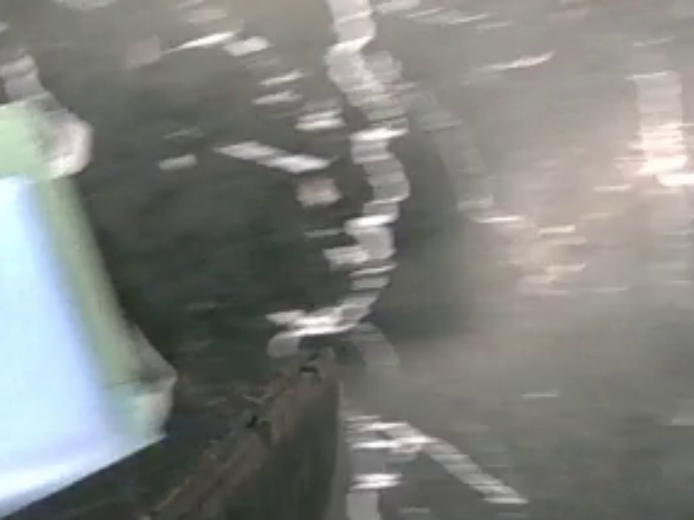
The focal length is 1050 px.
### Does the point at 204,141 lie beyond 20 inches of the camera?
No.

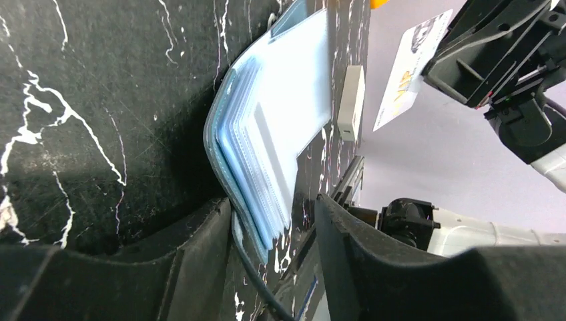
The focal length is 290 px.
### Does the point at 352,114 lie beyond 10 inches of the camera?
Yes.

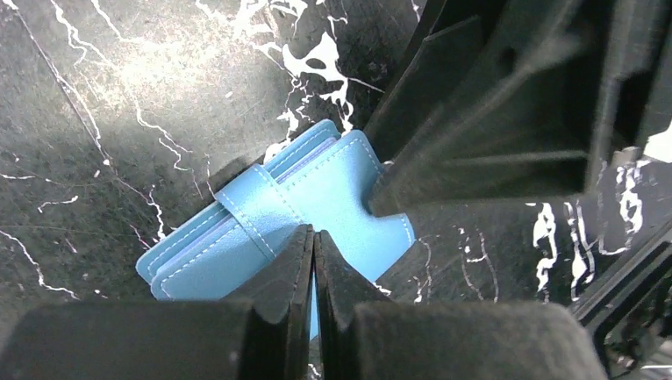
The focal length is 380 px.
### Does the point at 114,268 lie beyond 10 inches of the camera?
No.

